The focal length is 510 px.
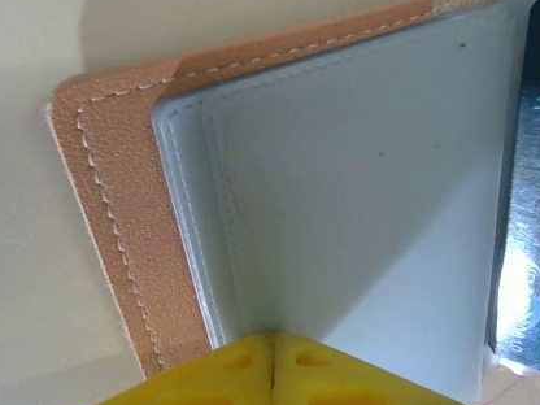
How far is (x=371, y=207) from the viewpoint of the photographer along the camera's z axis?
3.56 inches

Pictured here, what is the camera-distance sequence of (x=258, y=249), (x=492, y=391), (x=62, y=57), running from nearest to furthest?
(x=62, y=57)
(x=258, y=249)
(x=492, y=391)

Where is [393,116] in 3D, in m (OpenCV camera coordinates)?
(0.021, -0.014, 0.084)

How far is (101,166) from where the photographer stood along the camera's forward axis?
2.87 inches

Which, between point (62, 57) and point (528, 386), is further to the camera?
point (528, 386)

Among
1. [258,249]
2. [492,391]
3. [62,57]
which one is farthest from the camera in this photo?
[492,391]

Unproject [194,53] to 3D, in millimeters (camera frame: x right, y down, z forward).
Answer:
(-11, -21, 71)

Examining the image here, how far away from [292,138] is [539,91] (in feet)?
0.15

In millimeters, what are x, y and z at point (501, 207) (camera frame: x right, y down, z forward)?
(46, 1, 102)

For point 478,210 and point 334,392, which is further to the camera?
point 478,210

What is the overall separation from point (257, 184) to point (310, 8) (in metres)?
0.03

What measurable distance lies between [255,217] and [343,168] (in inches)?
0.66

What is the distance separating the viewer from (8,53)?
0.205ft

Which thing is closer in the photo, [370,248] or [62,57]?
[62,57]

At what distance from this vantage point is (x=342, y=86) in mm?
79

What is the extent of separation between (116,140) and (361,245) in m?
0.05

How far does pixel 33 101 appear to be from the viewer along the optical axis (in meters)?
0.07

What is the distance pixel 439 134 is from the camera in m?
0.09

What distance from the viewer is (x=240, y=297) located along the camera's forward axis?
0.09 metres

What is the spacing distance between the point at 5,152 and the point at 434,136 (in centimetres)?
6.8

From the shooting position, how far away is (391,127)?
0.09 m

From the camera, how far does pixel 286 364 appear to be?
79 millimetres
